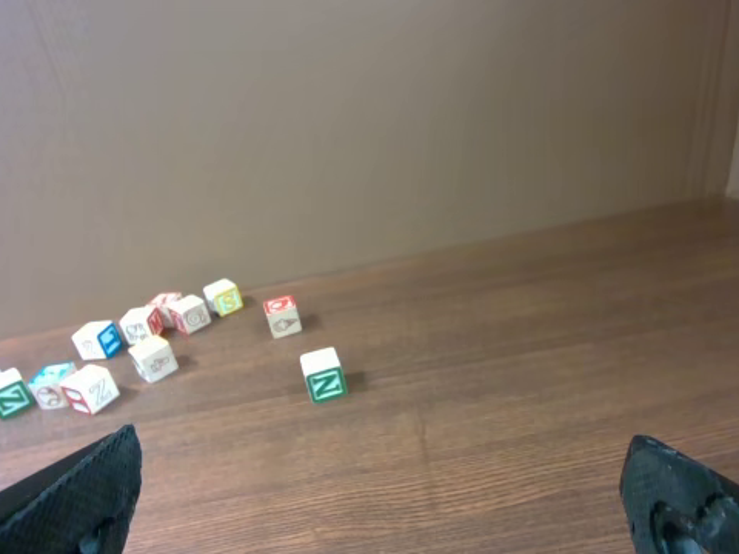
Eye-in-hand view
[request] which one closer to camera, the spot at pixel (x=325, y=71) or the spot at pixel (x=300, y=471)?
[reply] spot at pixel (x=300, y=471)
[request] distance the spot at pixel (x=587, y=197) and the spot at pixel (x=302, y=146)
Use inches. Digits only.
[reply] 14.4
[request] Of the spot at pixel (x=302, y=146) and the spot at pixel (x=608, y=420), which sits deeper in the scene?
[reply] spot at pixel (x=302, y=146)
[request] What distance is the spot at pixel (x=5, y=379) from the camera at? Use inches. Digits only.
[reply] 18.5
